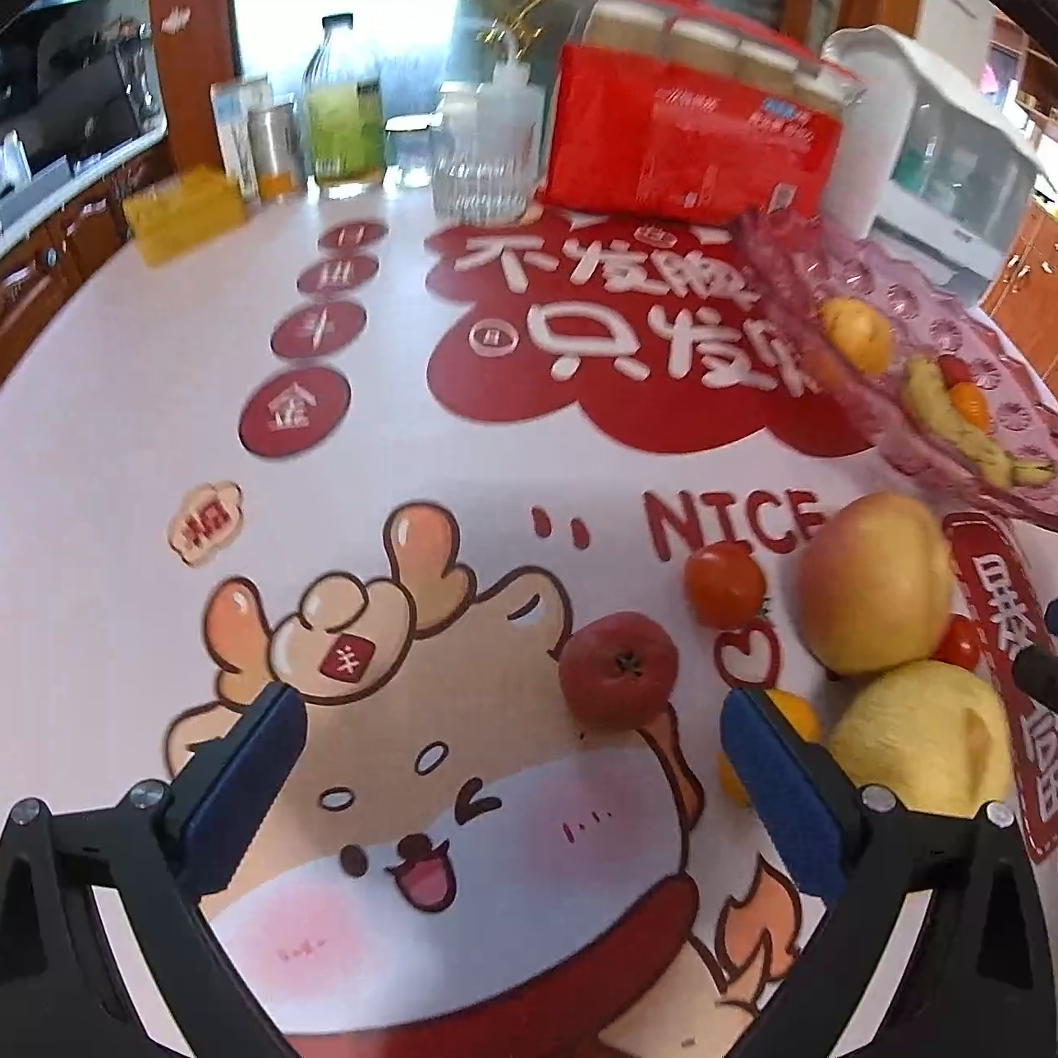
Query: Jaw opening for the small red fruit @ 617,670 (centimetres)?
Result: Close to 3.4 cm.
